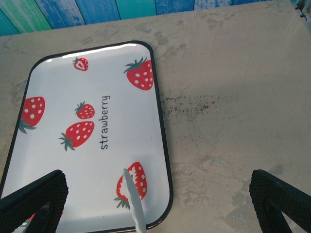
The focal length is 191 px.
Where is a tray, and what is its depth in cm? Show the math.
Pixel: (162, 146)
Opposite edges: (8, 154), (165, 131)
Span in pixels = √((165 − 8)² + (154 − 131)²) = 159 px
Physical span ≈ 26.9 cm
Distance = focal length × physical span / span in pixels = 191 × 26.9 / 159 = 32.3 cm
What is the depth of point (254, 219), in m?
0.249
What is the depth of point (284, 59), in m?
0.363
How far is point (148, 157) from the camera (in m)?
0.302
